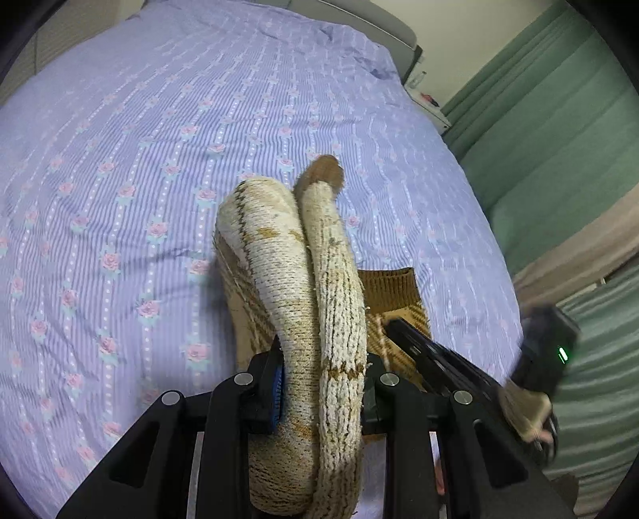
**Which one's nearer, the bed at (120, 160) or the point at (453, 345)? Tell me briefly.**
The bed at (120, 160) is closer.

**Locate the sweater and estimate the distance from the camera (mm).**
(304, 288), 93 millimetres

